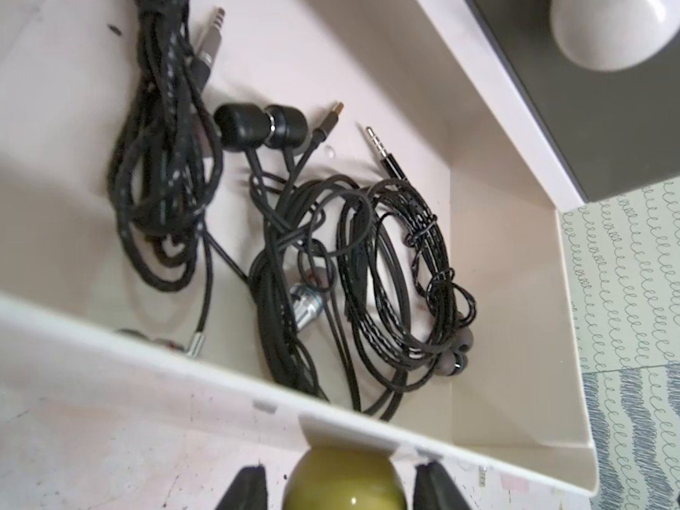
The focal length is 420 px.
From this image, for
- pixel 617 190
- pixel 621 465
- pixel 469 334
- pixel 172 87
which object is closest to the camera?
pixel 172 87

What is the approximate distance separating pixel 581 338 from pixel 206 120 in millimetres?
709

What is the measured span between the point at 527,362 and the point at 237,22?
0.534 feet

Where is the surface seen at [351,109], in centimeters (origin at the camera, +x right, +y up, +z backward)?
(0.5, 5.7, -17.6)

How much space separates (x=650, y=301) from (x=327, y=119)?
654mm

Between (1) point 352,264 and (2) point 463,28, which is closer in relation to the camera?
(2) point 463,28

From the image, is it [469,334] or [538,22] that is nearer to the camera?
[538,22]

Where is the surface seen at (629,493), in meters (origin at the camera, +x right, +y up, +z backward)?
(0.393, -0.304, -0.580)

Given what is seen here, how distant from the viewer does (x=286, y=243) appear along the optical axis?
0.423 ft

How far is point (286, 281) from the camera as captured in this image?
0.123 m

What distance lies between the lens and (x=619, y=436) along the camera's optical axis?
0.603 m

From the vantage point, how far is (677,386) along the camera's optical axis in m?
0.572

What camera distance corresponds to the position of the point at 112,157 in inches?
3.95

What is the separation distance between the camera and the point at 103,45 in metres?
0.104

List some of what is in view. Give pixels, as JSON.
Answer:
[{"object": "white drawer", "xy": [136, 351]}]

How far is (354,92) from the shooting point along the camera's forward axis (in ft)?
0.586

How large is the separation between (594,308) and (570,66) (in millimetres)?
642

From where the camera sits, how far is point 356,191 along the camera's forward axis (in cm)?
15.3
